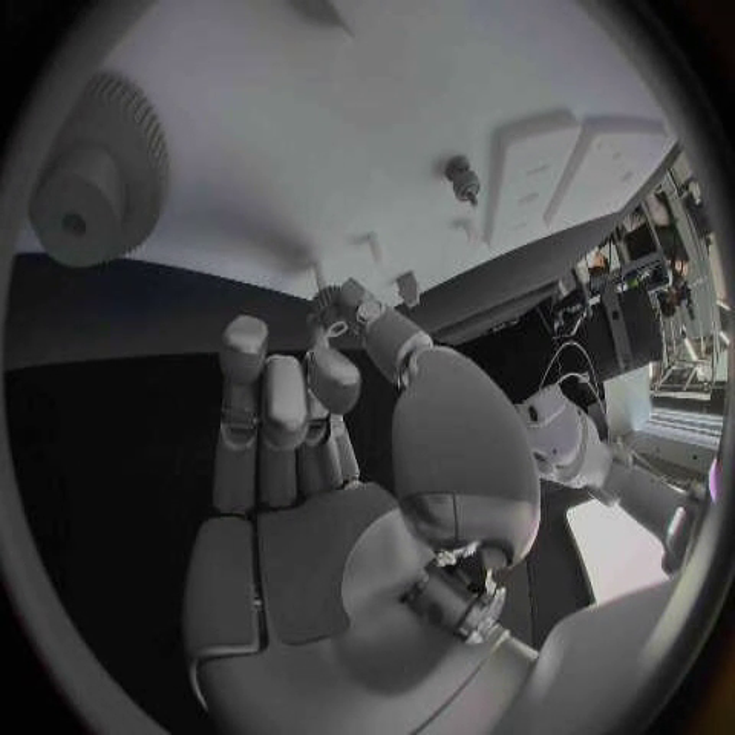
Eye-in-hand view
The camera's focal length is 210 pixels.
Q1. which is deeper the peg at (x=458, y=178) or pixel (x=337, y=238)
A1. pixel (x=337, y=238)

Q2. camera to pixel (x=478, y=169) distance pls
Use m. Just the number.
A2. 0.083

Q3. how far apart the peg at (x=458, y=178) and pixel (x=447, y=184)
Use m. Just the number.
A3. 0.017

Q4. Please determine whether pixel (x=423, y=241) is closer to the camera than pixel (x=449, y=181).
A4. nope

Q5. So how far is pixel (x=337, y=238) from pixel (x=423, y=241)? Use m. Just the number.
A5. 0.070

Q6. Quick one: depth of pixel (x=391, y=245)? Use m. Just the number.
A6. 0.141

